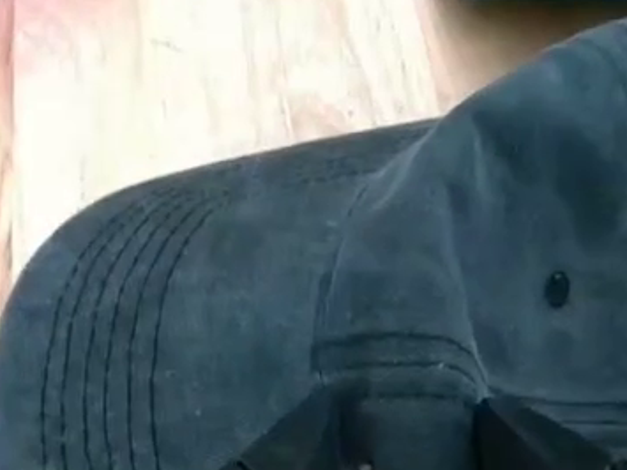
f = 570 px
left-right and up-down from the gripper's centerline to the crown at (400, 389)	Left by 0.1 inches, up by 0.3 inches.
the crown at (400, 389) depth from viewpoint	3.9 inches.
